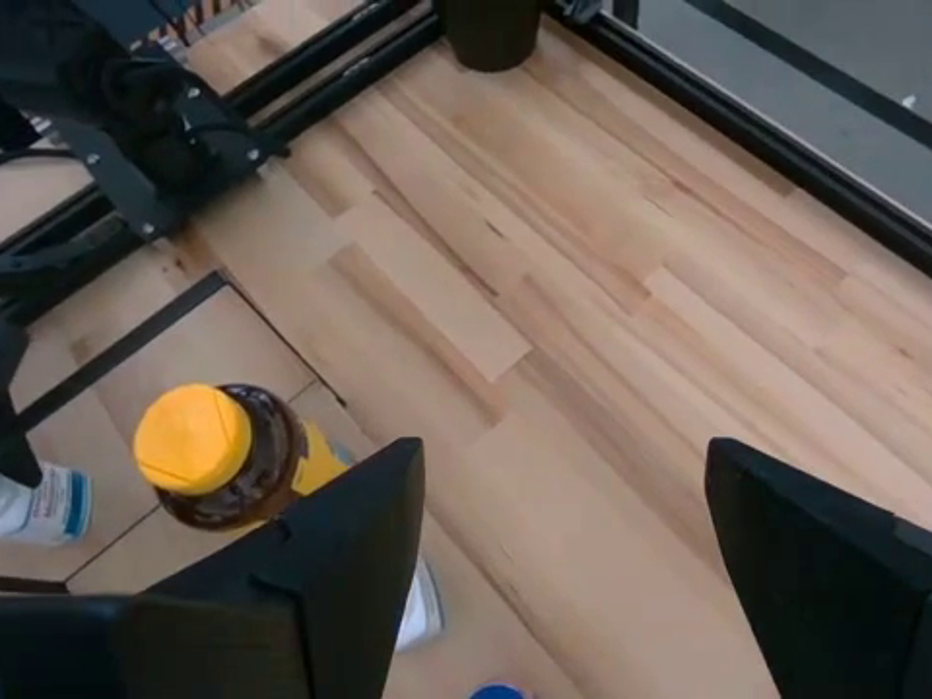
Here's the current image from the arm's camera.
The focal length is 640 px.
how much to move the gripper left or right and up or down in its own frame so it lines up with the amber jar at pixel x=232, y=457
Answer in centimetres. left: 13.5 cm, down: 8.4 cm
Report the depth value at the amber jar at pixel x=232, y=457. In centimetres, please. 27.7 cm
